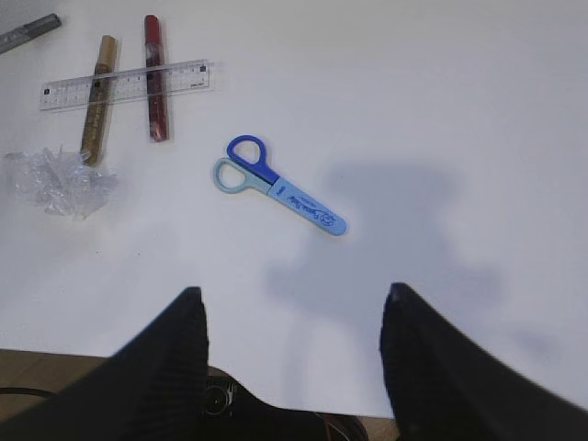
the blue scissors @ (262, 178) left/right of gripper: Left.
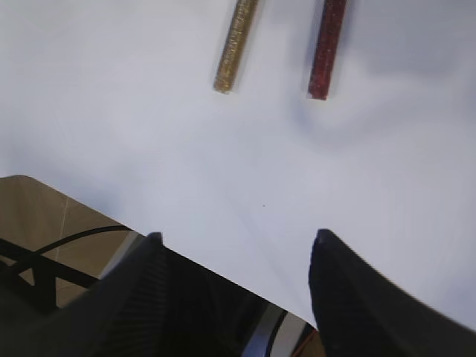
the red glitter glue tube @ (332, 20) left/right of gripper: Right.
